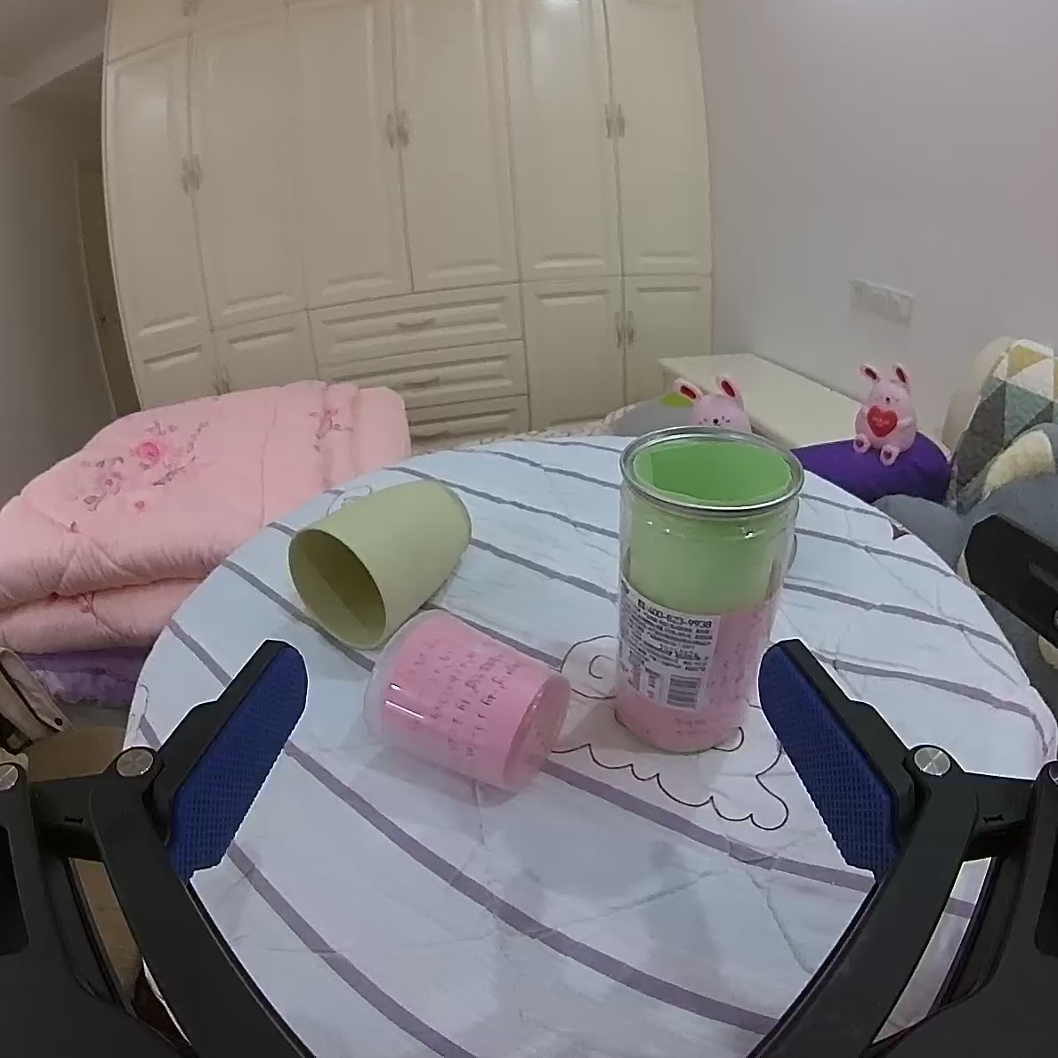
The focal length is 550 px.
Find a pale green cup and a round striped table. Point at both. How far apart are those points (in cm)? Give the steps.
Pale green cup: at (379, 565), depth: about 27.6 cm
Round striped table: at (542, 899), depth: about 16.1 cm
Gap in the image plane: about 13.9 cm
Depth gap = 27.6 - 16.1 = 11.5 cm
Distance = sqrt(gap in the image plane^2 + depth gap^2) = sqrt(13.9^2 + 11.5^2) = 18.0 cm
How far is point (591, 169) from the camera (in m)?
1.769
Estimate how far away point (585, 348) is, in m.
2.070
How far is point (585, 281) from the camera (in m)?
1.957
